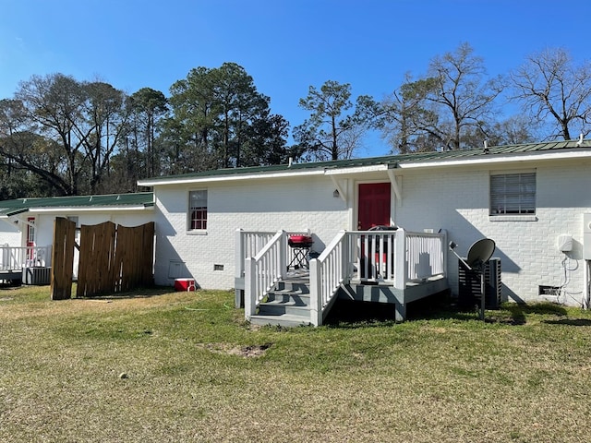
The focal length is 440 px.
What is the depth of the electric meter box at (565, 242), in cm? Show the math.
Edge pixels: (564, 233), (564, 252)
Physical size ≈ 34.8 cm
Apparent size = 252 − 233 = 19 px
Depth = focal length × physical size / apparent size = 440 × 34.8 / 19 = 805.9 cm
